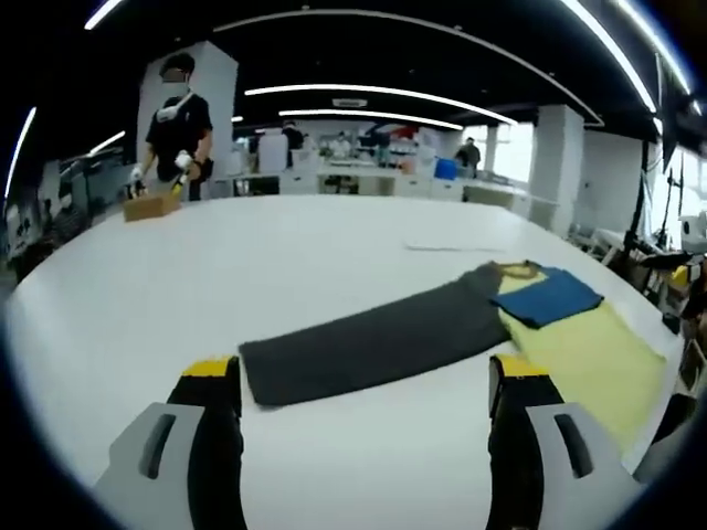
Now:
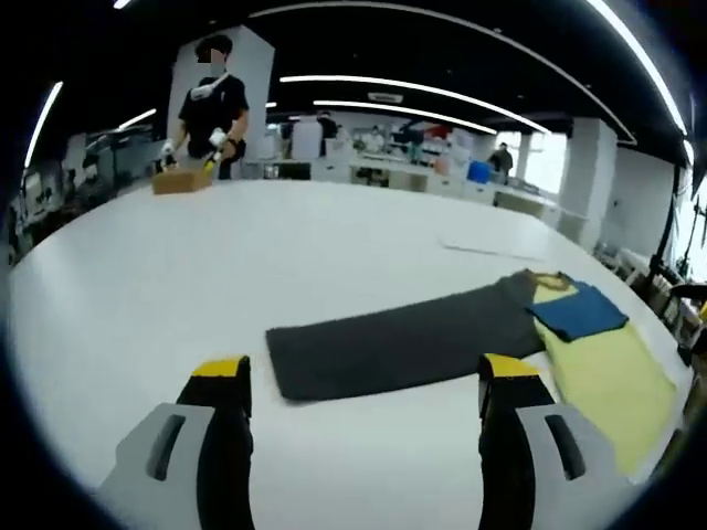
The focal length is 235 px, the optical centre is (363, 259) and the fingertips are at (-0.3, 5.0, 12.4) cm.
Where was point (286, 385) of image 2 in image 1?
[260, 392]
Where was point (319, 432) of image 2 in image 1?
[293, 432]
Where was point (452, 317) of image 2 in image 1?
[416, 316]
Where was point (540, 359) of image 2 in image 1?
[506, 348]
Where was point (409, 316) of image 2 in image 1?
[378, 318]
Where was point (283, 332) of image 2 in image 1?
[257, 345]
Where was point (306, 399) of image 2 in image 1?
[280, 403]
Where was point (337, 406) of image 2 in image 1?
[312, 408]
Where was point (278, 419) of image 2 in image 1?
[255, 424]
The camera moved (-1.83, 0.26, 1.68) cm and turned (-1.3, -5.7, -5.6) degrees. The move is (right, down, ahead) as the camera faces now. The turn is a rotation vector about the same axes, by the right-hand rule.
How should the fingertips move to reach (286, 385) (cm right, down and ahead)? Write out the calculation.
In image 1: (260, 392)
Lens distortion: too large to triangulate
Depth by eye ≈ 16.5 cm
Right of the camera ≈ -6.3 cm
Down from the camera ≈ 10.3 cm
From the fingertips = (right, down, depth) - fingertips = (-6.3, 10.3, 16.5) - (-0.3, 5.0, 12.4) = (-6.0, 5.3, 4.1) cm
Between the fingers? no
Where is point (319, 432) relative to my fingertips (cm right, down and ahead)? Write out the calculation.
In image 1: (293, 432)
Lens distortion: too large to triangulate
Depth by eye ≈ 13.3 cm
Right of the camera ≈ -3.2 cm
Down from the camera ≈ 12.5 cm
From the fingertips = (right, down, depth) - fingertips = (-3.2, 12.5, 13.3) - (-0.3, 5.0, 12.4) = (-2.9, 7.5, 0.9) cm
Between the fingers? no
